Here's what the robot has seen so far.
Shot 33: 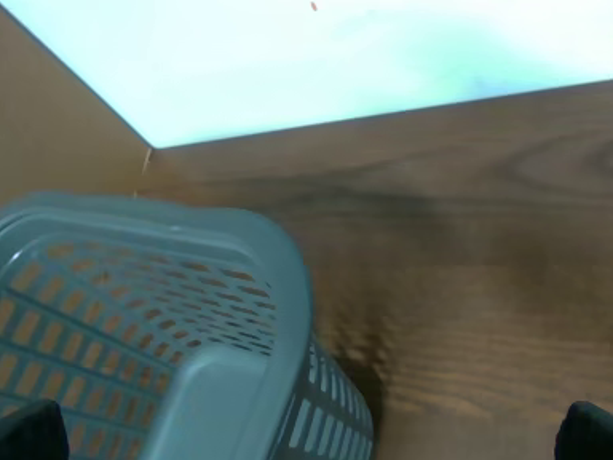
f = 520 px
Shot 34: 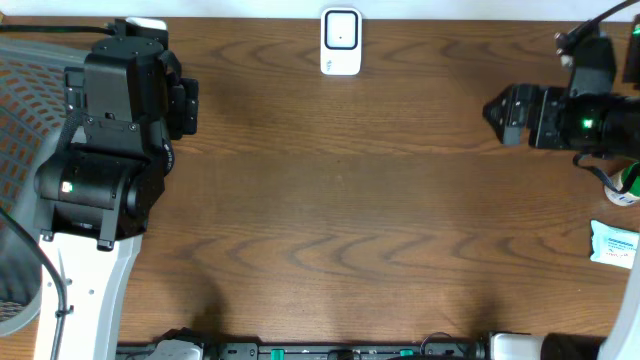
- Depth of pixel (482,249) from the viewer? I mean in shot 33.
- Around 509mm.
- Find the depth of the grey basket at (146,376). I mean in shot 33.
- Depth: 515mm.
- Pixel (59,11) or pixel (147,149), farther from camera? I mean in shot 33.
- I'd go with pixel (147,149).
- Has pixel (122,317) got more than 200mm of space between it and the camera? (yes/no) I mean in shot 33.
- yes
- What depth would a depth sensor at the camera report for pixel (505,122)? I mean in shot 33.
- Somewhere near 570mm.
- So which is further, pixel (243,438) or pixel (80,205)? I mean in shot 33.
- I'd go with pixel (80,205).
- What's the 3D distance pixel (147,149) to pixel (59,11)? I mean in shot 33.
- Just about 240mm.
